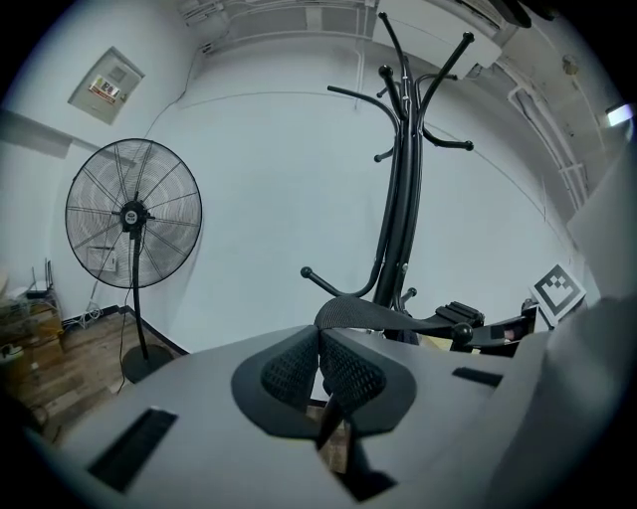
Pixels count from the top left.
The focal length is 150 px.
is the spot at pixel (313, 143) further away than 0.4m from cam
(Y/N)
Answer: Y
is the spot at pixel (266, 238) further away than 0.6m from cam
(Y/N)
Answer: Y
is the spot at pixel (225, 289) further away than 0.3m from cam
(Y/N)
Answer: Y
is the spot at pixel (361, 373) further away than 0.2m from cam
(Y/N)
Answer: N
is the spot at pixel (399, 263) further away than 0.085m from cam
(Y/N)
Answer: Y
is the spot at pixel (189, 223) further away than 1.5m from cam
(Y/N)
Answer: N
